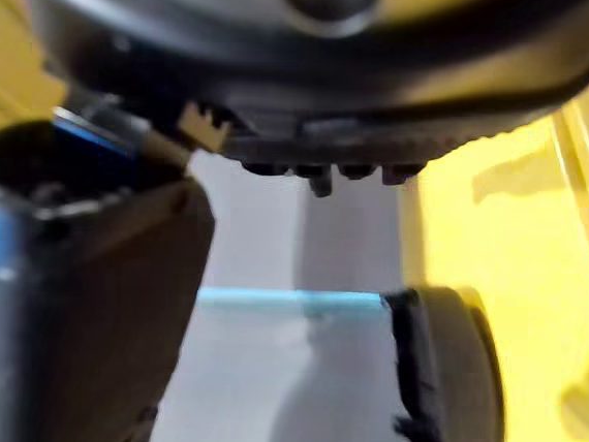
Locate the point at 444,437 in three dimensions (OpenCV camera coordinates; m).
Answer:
(0.080, 0.115, 0.161)

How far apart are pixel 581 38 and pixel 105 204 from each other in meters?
0.08

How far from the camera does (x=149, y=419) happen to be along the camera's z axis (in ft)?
0.25

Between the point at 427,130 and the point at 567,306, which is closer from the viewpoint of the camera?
the point at 427,130

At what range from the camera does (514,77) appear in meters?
0.05

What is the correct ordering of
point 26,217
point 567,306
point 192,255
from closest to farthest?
point 26,217, point 192,255, point 567,306

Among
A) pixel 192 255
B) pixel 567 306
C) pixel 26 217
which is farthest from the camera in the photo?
pixel 567 306

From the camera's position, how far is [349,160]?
0.07 meters

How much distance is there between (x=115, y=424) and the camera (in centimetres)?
6.4

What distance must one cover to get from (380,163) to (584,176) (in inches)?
3.81

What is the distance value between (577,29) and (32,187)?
0.08 m

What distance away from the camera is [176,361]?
76mm

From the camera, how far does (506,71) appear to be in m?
0.05

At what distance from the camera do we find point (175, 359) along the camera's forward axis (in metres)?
0.07

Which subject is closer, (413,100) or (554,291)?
(413,100)

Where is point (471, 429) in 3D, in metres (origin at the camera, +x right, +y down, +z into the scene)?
(0.093, 0.109, 0.157)

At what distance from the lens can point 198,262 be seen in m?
0.07

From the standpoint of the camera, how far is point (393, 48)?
0.149 ft

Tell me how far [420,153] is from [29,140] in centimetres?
7.3

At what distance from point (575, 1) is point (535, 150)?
0.412 ft

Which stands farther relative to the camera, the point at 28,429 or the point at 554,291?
the point at 554,291

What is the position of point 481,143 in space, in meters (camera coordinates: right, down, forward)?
(0.123, -0.051, 0.203)

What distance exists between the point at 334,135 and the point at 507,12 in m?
0.03
